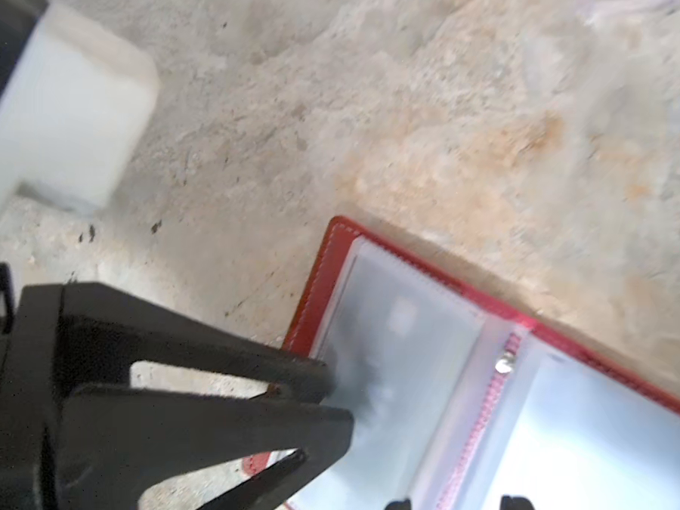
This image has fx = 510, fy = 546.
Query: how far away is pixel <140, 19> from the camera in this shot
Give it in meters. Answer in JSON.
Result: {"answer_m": 0.287}
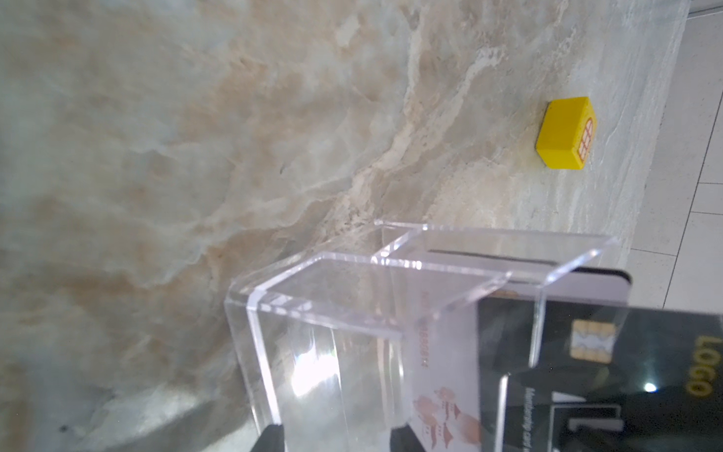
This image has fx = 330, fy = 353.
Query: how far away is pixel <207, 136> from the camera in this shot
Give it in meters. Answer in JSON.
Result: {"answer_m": 0.078}
